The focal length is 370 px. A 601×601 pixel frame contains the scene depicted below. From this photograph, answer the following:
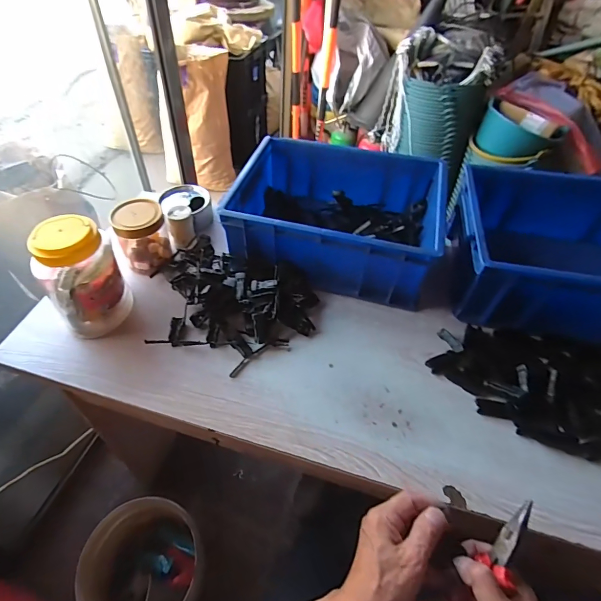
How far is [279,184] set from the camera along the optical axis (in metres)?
0.785

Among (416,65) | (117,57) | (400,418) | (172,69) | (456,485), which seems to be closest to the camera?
(456,485)

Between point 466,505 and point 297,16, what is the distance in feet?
5.916

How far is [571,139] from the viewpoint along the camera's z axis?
148.8cm

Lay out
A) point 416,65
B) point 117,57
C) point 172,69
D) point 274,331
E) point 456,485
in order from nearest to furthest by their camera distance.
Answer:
1. point 456,485
2. point 274,331
3. point 172,69
4. point 416,65
5. point 117,57

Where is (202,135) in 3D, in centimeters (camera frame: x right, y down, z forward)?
(-50.1, -83.2, 182.8)

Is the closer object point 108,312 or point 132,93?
point 108,312

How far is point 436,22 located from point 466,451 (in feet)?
5.552

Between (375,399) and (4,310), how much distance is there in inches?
43.58

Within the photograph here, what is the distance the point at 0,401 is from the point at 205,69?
5.113 ft

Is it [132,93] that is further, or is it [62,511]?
[132,93]

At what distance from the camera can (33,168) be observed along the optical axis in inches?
41.18

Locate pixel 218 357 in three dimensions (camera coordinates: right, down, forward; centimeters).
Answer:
(-12.5, 8.5, 54.7)

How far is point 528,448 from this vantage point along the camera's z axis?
0.489 metres

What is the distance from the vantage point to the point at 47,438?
1.130 meters

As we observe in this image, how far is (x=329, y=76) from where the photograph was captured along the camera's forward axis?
5.465 ft

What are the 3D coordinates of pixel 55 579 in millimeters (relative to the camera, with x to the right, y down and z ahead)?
(-680, 770, 974)

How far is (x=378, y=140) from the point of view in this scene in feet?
5.496

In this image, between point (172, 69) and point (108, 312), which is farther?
point (172, 69)

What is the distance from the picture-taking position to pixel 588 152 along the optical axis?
1.452 m

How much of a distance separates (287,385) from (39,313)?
1.383 feet

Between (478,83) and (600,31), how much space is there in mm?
1065

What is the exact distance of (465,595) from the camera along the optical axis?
0.384 meters
